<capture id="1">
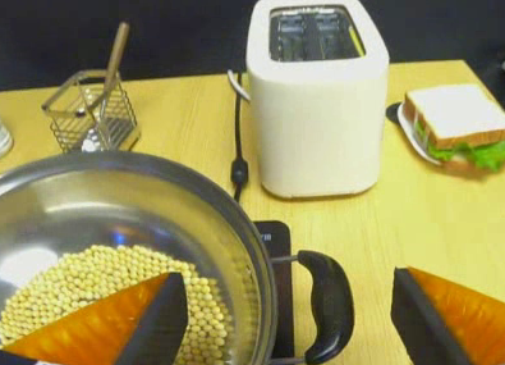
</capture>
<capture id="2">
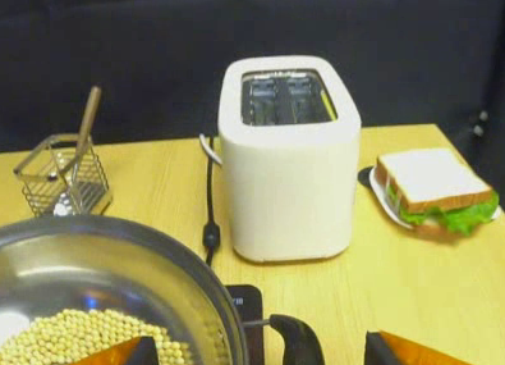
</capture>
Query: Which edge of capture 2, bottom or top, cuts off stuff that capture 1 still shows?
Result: bottom
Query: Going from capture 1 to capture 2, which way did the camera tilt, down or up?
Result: up
